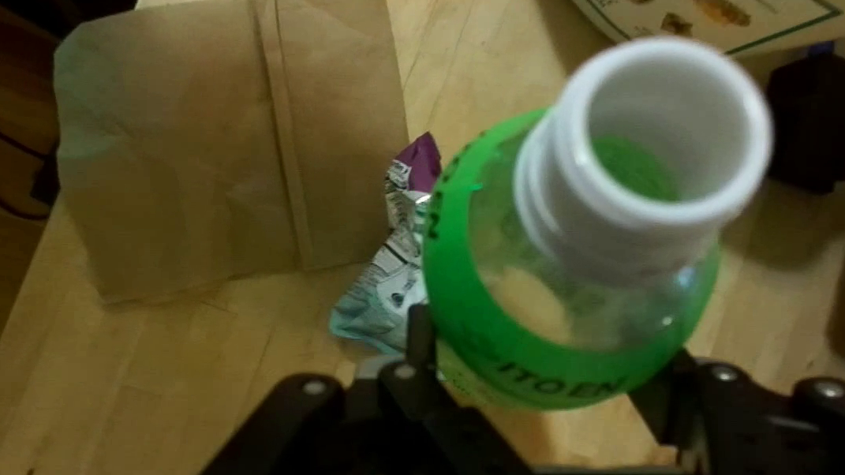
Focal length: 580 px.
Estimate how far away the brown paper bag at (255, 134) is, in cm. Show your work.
Actual size ≈ 20.0 cm
Edges: (59, 168), (402, 110)
Size in the image = √((402 - 59)² + (168 - 110)²) = 348 px
Distance from the camera = focal length · actual size / size in the image = 580 · 20.0 / 348 = 33.3 cm
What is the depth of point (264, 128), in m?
0.346
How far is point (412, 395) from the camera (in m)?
0.115
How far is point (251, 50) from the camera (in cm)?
34.1
